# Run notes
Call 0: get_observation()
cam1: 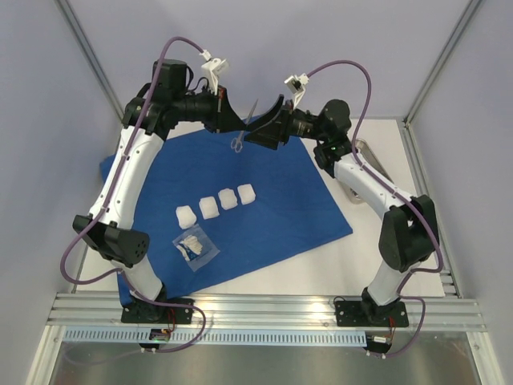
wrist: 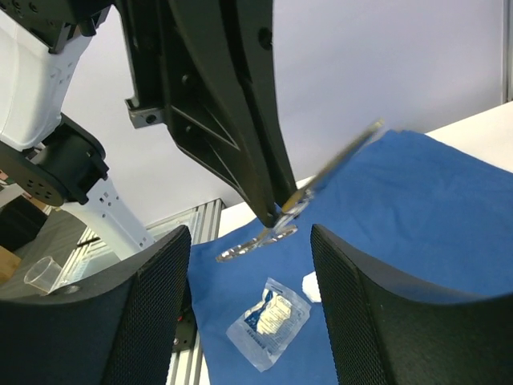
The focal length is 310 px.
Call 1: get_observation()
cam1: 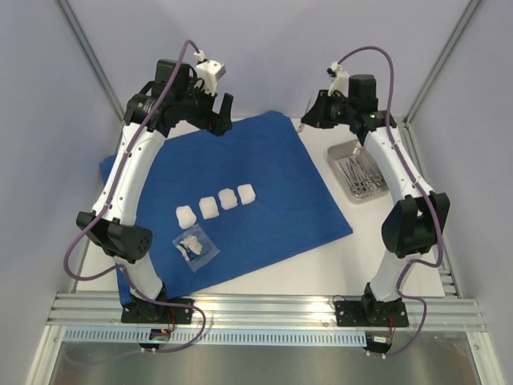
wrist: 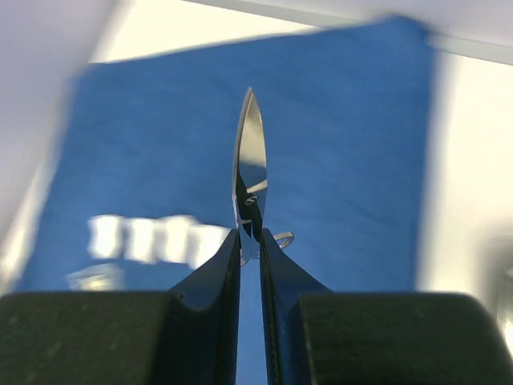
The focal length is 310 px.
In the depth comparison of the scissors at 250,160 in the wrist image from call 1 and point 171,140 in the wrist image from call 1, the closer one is the scissors at 250,160 in the wrist image from call 1.
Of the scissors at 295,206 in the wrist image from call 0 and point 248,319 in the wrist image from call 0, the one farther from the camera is point 248,319 in the wrist image from call 0.
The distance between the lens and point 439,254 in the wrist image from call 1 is 0.334 m.
